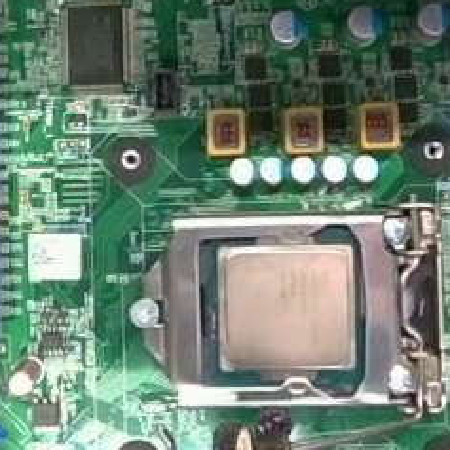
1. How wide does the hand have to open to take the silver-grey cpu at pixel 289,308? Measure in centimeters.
Around 3 centimeters.
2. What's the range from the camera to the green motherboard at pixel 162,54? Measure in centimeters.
Around 19 centimeters.
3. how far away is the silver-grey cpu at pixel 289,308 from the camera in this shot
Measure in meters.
Around 0.18 meters.
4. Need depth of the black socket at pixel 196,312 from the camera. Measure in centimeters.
Around 18 centimeters.
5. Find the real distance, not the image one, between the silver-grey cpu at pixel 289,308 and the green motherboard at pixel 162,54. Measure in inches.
Around 3 inches.
